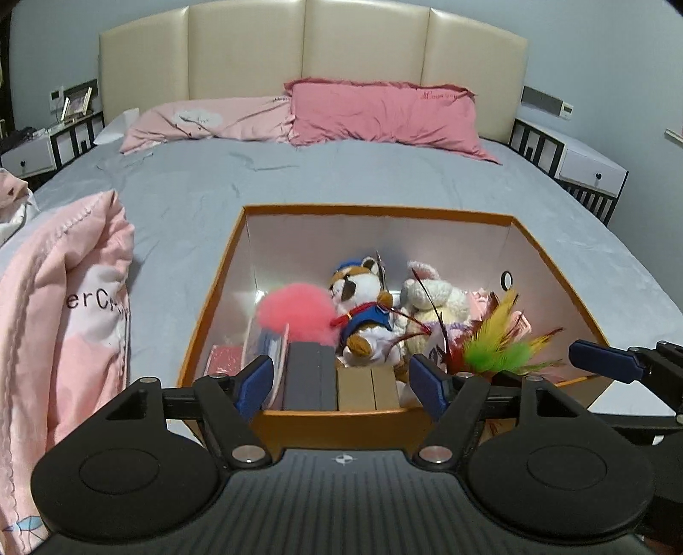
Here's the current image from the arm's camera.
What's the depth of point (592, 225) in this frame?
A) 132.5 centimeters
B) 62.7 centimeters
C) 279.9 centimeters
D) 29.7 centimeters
B) 62.7 centimeters

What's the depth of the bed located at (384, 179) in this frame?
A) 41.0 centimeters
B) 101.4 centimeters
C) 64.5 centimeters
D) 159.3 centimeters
C) 64.5 centimeters

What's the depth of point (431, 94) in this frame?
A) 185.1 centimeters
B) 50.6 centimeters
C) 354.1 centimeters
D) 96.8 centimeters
D) 96.8 centimeters

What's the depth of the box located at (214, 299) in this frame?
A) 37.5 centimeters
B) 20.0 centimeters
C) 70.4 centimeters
B) 20.0 centimeters

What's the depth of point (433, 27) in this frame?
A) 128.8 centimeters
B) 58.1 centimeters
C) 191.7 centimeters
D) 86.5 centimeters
D) 86.5 centimeters

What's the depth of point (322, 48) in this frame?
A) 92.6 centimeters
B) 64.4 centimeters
A) 92.6 centimeters

